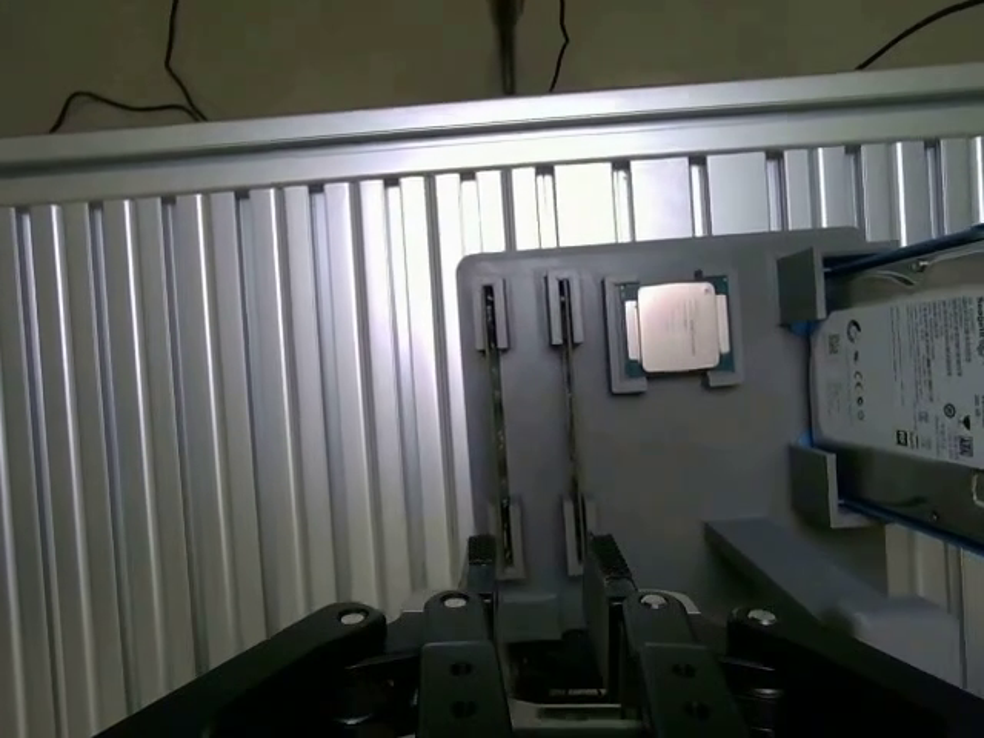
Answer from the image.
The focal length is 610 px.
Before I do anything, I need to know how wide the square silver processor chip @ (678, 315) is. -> Best guess: 43 mm.
